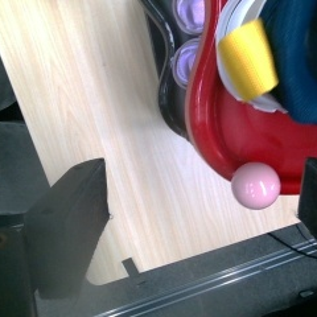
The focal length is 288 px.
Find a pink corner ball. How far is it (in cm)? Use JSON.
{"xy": [255, 185], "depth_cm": 17.8}
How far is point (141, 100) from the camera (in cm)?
49.3
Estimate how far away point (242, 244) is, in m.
1.30
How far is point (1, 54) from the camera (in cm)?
44.5
